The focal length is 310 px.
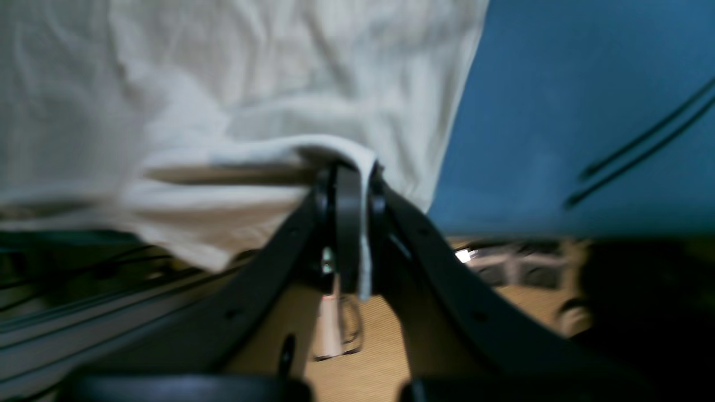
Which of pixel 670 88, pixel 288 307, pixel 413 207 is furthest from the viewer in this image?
pixel 670 88

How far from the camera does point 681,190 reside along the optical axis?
151 mm

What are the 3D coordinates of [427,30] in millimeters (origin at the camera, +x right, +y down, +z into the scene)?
(41, -100, 179)

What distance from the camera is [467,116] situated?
0.18m

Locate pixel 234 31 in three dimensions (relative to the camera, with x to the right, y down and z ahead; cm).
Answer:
(-8.0, -11.1, 19.9)

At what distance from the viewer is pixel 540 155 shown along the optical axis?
16.7 cm

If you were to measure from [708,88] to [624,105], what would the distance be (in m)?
0.04

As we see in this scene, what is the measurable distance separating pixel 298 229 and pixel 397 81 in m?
0.14

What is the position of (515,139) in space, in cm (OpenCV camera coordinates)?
(8.8, -3.4, 17.0)

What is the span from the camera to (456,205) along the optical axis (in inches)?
7.10

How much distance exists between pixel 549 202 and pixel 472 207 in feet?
0.13

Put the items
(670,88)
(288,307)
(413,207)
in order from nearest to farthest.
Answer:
(288,307)
(413,207)
(670,88)

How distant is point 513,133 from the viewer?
0.558 ft

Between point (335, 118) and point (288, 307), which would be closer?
point (288, 307)

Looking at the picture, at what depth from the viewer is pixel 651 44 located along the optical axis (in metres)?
0.15

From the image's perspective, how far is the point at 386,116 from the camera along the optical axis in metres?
0.19

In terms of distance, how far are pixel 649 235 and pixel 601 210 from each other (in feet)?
0.09

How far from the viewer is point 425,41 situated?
180 mm

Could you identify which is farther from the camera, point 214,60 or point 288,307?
point 214,60

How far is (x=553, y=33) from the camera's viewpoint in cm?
16.2

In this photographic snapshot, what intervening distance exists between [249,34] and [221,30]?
0.94 inches

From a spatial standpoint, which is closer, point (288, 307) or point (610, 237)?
point (288, 307)

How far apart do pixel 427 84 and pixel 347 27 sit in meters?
0.06
